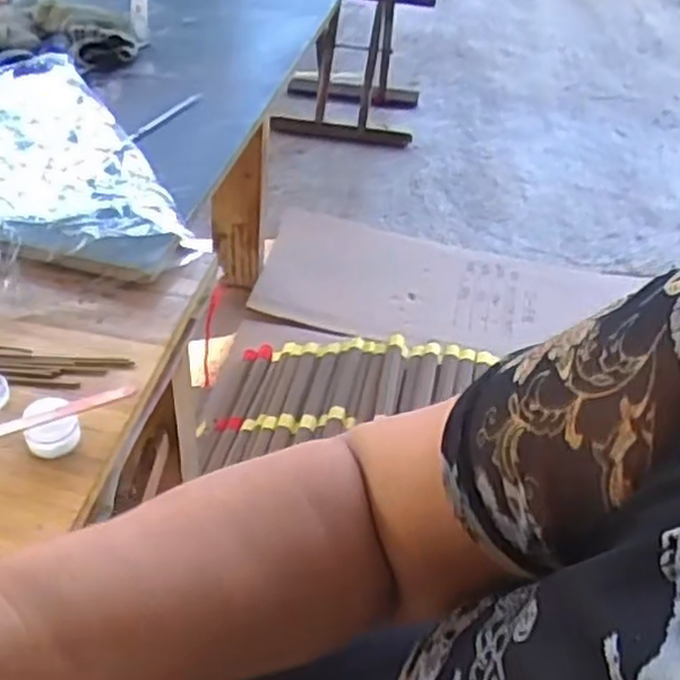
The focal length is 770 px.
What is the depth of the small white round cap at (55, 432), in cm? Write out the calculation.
Edge pixels: (51, 397), (51, 460)
Actual span ≈ 4.4 cm
Apparent span = 460 − 397 = 63 px
Distance from the camera = focal length × actual span ÷ apparent span = 770 × 4.4 ÷ 63 = 53.8 cm
